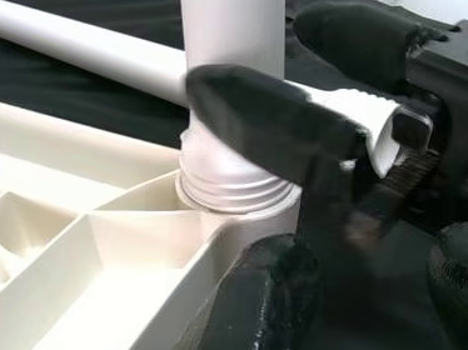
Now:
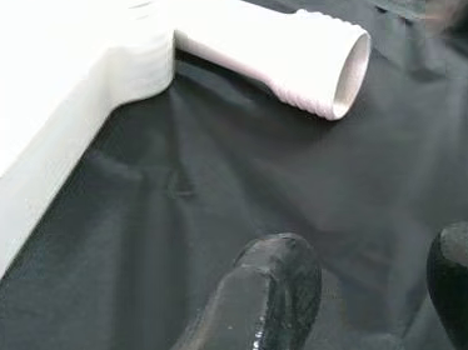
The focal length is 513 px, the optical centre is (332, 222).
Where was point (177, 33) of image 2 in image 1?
hidden
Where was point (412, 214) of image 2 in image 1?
hidden
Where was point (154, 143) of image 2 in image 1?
hidden
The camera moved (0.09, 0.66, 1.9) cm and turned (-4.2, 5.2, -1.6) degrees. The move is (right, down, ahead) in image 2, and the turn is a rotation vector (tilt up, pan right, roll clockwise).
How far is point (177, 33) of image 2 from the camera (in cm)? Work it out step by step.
Same point in image 1: hidden, so can't triangulate
Estimated depth ≈ 26.7 cm
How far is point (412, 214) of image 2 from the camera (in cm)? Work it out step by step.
Same point in image 1: hidden, so can't triangulate
Estimated depth ≈ 23.6 cm
